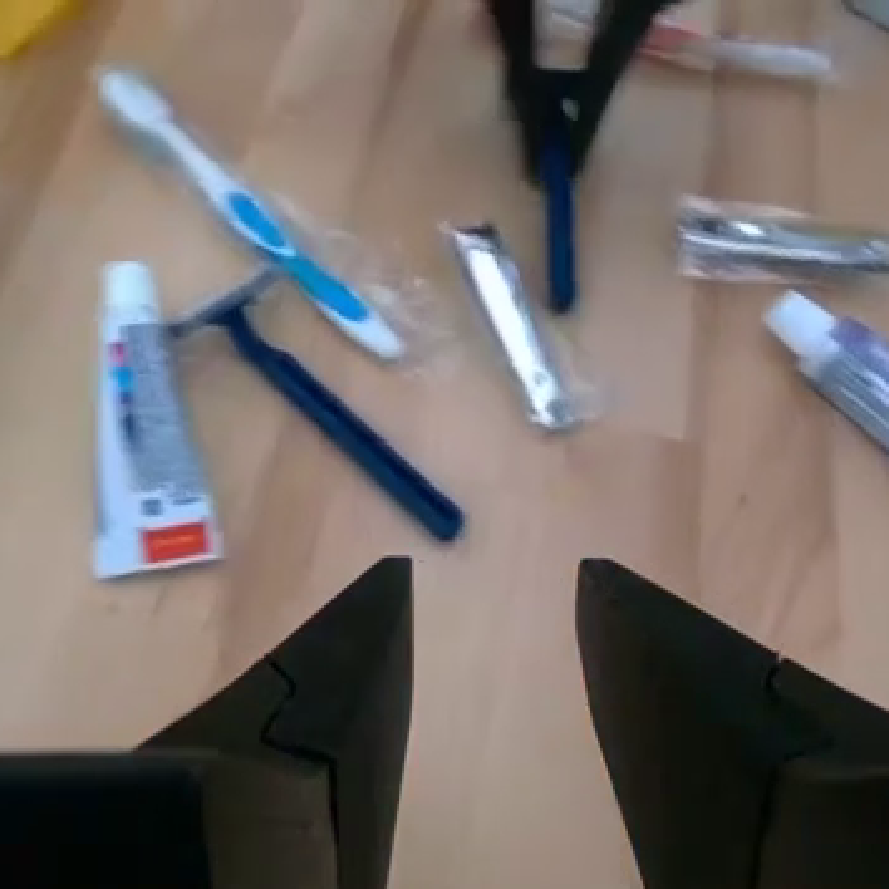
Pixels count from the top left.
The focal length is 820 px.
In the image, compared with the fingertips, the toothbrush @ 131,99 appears higher.
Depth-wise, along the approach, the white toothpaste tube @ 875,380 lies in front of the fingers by 17 centimeters.
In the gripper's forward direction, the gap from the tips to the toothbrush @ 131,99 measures 23 centimeters.
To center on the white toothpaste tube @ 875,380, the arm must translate right.
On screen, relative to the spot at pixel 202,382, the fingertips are lower.
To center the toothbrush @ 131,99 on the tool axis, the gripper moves 12 centimeters to the left and 8 centimeters up.
